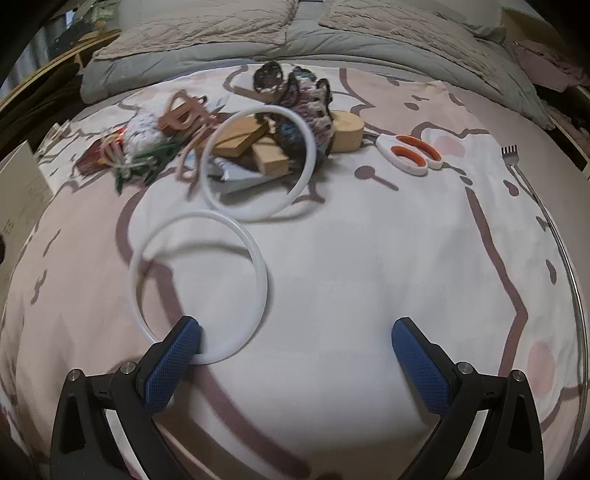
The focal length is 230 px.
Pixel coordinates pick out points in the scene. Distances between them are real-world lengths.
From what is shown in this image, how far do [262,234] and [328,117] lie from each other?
91 mm

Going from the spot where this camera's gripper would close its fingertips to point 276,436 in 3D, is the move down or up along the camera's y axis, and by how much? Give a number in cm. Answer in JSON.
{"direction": "down", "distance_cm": 4.1}

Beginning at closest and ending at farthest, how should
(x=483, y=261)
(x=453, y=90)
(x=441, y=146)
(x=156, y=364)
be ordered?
(x=156, y=364), (x=483, y=261), (x=441, y=146), (x=453, y=90)

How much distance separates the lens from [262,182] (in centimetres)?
15.0

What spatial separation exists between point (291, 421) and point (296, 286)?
0.213 ft

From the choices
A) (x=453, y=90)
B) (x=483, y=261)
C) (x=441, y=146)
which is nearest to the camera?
(x=483, y=261)

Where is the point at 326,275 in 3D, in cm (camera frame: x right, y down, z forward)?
(1.5, 1.1, 11.5)

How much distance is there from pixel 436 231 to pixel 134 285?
0.192 m

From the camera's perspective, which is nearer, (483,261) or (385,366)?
(385,366)

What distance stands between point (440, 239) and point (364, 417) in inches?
4.47

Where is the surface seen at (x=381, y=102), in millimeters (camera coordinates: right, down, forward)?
(117, -210, 249)

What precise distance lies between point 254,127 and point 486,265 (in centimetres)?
19.5

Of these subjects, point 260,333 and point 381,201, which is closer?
point 260,333

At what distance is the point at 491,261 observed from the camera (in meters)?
0.115

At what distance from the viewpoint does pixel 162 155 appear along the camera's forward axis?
0.166m

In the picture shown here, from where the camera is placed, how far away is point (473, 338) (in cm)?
9.2

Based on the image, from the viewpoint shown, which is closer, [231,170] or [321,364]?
[321,364]

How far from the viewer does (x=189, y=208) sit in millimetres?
141

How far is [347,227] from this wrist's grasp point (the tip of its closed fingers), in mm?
60

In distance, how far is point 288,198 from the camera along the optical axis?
12.8cm

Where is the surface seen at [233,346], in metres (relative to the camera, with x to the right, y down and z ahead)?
(-0.029, 0.042, 0.096)

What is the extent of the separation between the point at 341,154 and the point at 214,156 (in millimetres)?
102

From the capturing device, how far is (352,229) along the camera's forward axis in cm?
13.1

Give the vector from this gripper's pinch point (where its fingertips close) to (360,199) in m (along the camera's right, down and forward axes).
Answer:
(0.041, -0.073, 0.015)

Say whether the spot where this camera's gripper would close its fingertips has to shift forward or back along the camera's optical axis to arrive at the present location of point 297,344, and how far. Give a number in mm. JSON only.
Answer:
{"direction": "back", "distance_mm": 32}

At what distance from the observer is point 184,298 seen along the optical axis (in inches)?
4.21

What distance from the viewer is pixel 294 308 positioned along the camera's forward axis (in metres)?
0.106
